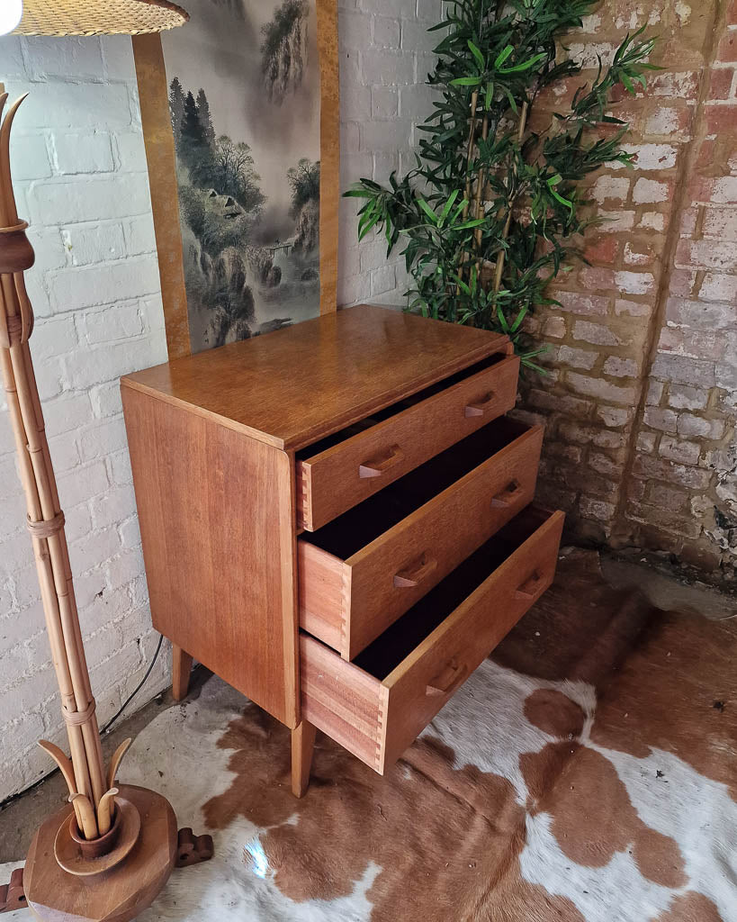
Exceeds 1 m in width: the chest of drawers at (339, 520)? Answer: nope
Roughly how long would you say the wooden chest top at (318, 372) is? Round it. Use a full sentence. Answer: The longest side of the wooden chest top at (318, 372) is approximately 0.7 m.
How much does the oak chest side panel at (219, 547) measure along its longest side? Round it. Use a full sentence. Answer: In real life, the oak chest side panel at (219, 547) is about 0.6 m long.
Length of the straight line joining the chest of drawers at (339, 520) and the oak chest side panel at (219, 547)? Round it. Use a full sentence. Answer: The oak chest side panel at (219, 547) lies at a distance from the chest of drawers at (339, 520) of about 0.3 m.
